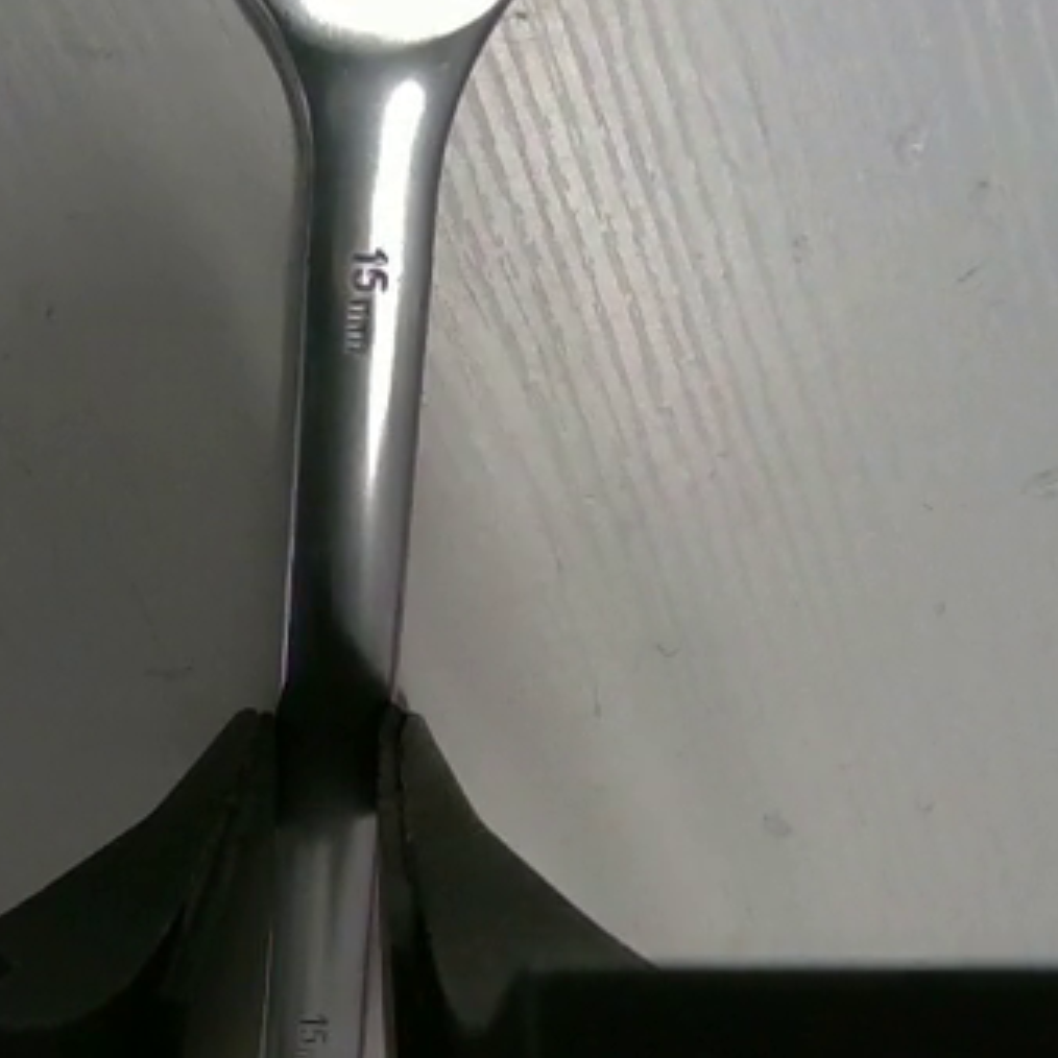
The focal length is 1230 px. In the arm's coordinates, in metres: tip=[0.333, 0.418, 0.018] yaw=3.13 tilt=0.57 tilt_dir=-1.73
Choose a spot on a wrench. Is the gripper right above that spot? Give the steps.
Wrench: at (370, 17)
Spot straight below the gripper: (331, 737)
Error right in the image ~ 0.003 m
Error up in the image ~ 0.079 m
Image right, in the arm's axes = (cos(yaw), sin(yaw)) = (cos(3.13), sin(3.13)) = (-1.000, 0.012)
Image up, in the arm's axes = (-sin(yaw), cos(yaw)) = (-0.012, -1.000)
Move = error right * image right + error up * image up = 0.003 * (-1.000, 0.012) + 0.079 * (-0.012, -1.000) = (-0.004, -0.079) m
Target = tip + move = (0.333, 0.418) + (-0.004, -0.079) = (0.329, 0.339) m
Length of the move = sqrt((-0.004)**2 + (-0.079)**2) = 0.079 m
Lined up (within 0.02 m)? 0.079 >= 0.02, so no
